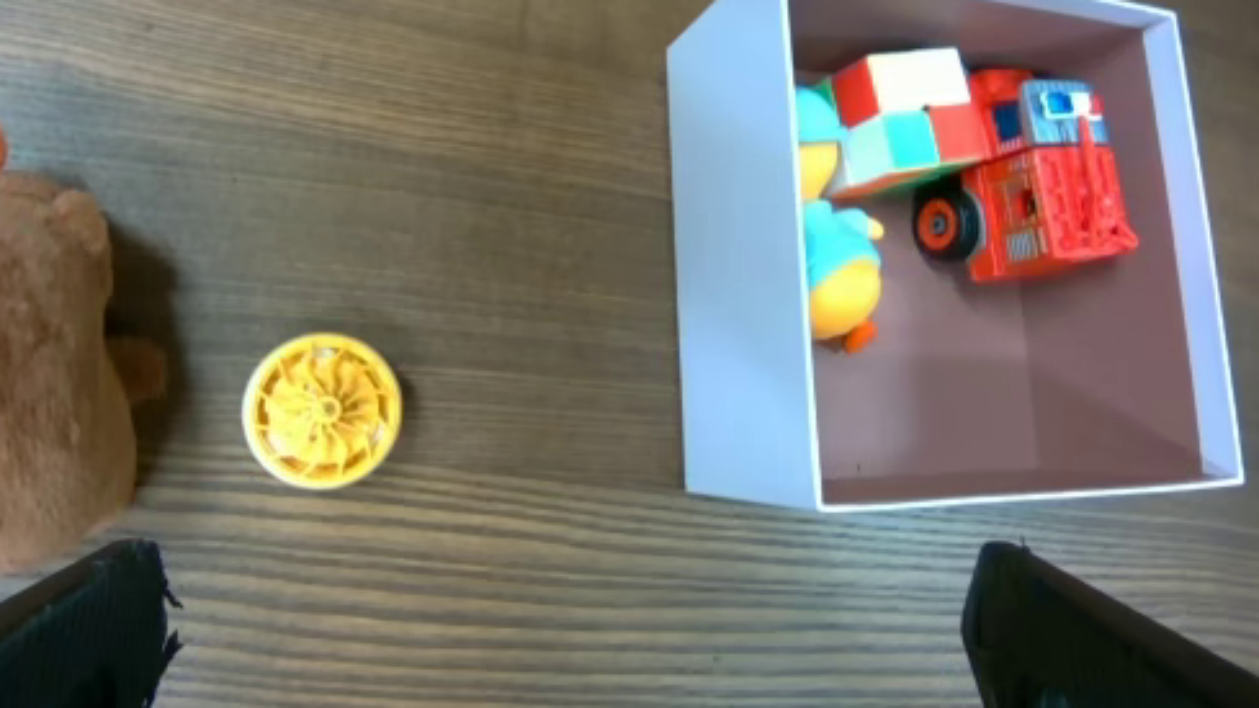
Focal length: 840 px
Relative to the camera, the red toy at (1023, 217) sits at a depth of 13.4 in.
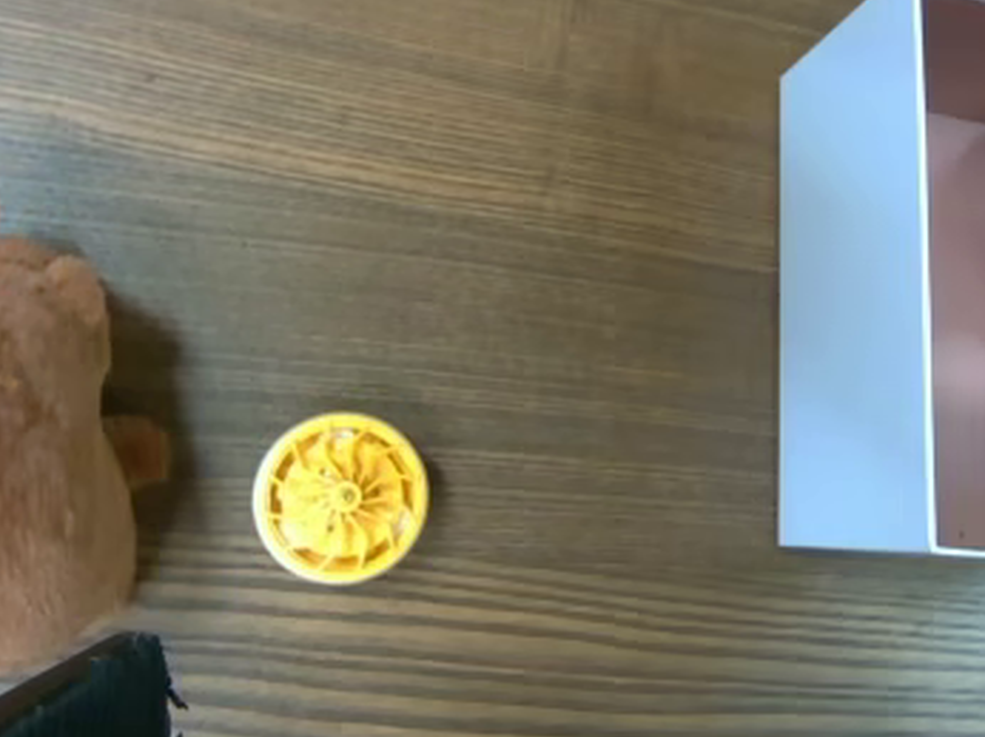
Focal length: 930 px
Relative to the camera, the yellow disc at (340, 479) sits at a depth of 10.8 in.
